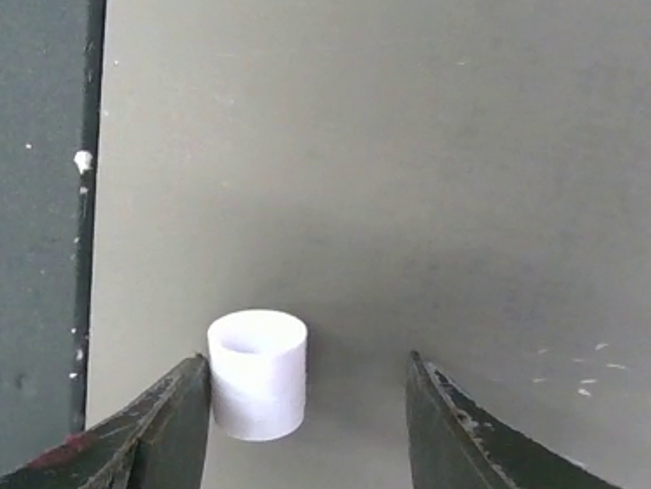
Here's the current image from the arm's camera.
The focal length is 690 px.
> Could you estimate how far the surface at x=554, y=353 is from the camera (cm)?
14.5 centimeters
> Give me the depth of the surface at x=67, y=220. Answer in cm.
14.6 centimeters
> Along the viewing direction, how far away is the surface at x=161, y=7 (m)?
0.130 meters
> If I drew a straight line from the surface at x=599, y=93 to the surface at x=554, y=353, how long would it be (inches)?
2.1 inches
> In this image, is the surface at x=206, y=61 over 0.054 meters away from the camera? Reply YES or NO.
YES
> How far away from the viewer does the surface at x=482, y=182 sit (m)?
0.134 meters
